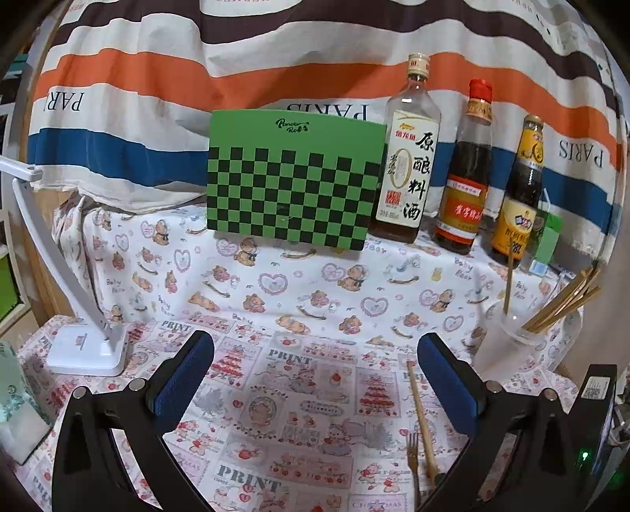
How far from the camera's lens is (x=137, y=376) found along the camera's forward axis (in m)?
0.203

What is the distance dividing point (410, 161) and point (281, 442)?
32.9cm

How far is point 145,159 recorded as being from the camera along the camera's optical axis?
0.844 ft

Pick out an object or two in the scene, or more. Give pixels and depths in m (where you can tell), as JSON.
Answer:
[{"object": "green checkered box", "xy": [291, 181], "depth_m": 0.224}, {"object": "white lamp", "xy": [87, 347]}, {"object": "tablecloth", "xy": [299, 299], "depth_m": 0.307}]

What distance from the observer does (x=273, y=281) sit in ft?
0.971

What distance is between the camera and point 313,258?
280 millimetres

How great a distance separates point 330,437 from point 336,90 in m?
0.436

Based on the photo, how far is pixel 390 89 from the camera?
28.5 cm

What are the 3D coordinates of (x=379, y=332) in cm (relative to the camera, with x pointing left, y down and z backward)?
(-9.3, 9.8, -32.3)

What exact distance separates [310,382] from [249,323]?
126mm

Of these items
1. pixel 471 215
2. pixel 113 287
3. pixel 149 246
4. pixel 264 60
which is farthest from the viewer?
pixel 113 287

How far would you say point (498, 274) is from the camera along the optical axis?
0.889 ft

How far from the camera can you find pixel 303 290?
0.987ft

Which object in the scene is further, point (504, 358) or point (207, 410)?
point (504, 358)

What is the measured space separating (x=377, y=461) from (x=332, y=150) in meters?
0.297

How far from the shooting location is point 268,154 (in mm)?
213

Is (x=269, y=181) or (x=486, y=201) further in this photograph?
(x=486, y=201)

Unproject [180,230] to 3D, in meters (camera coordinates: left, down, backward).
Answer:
(0.173, -0.043, -0.279)
